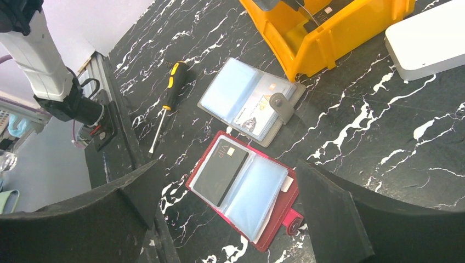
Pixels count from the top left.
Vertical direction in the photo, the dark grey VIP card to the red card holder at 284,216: down.
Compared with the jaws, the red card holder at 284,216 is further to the right in the image.
